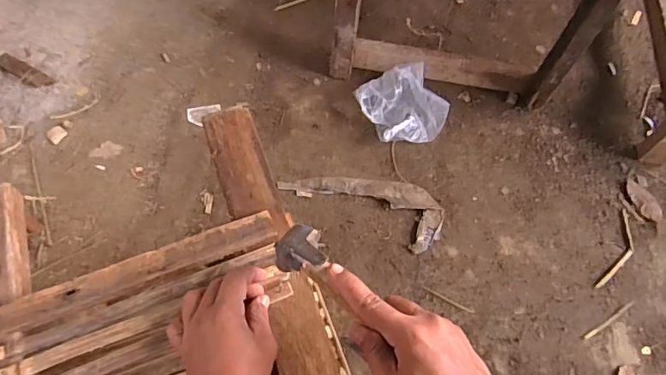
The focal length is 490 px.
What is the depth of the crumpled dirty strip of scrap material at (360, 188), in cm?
97.0
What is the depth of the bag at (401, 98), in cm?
105.6
